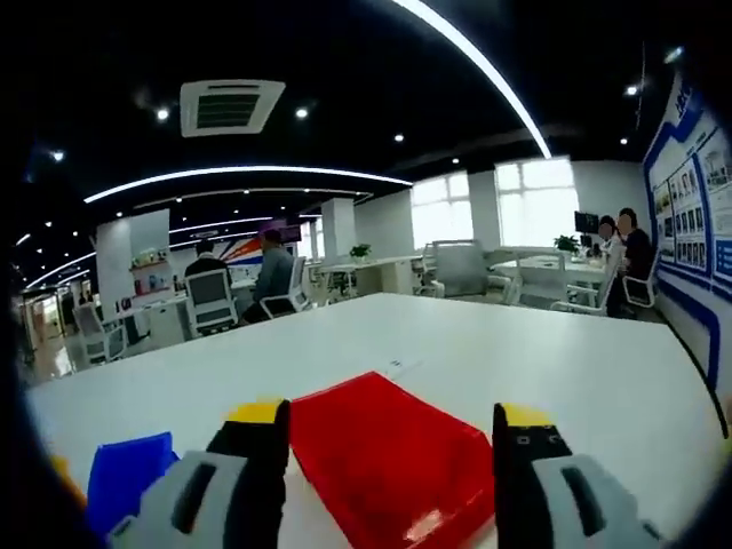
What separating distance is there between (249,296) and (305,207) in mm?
3756

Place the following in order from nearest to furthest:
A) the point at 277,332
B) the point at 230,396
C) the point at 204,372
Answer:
1. the point at 230,396
2. the point at 204,372
3. the point at 277,332

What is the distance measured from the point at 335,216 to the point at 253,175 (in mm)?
2074

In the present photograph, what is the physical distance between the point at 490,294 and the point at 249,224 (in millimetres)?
5386

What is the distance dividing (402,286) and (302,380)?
12.636 feet

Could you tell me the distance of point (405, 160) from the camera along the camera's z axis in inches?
162.06

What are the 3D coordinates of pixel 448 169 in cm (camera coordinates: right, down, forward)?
(134.9, -257.7, 435.7)

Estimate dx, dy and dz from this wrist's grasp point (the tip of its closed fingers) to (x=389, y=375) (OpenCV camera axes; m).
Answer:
(0.013, 0.084, 0.265)

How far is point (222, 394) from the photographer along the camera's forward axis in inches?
12.98

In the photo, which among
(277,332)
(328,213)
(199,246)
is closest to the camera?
(277,332)

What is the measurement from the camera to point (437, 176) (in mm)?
4645

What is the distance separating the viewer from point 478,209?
4.251 metres

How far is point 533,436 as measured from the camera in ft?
0.214

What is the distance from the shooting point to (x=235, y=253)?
4.707 m

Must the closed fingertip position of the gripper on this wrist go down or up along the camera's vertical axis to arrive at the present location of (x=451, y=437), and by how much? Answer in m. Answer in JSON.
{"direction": "down", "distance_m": 0.057}

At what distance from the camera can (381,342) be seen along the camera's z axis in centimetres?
54.0

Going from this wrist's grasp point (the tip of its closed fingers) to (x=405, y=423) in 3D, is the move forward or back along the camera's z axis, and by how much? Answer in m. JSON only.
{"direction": "forward", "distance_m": 0.055}

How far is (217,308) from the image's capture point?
1.938m

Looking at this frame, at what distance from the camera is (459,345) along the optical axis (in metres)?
0.477

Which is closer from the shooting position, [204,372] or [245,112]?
[204,372]

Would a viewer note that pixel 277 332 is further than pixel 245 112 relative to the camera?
No

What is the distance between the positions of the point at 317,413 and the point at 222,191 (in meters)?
4.940

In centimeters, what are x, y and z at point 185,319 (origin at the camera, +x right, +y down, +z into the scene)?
(-234.7, 28.8, 215.1)

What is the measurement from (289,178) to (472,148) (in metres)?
3.406

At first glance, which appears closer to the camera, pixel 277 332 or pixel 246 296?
pixel 277 332

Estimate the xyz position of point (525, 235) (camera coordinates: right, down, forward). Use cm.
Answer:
(257.9, -109.3, 374.0)

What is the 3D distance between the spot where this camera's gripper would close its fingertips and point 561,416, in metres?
0.257
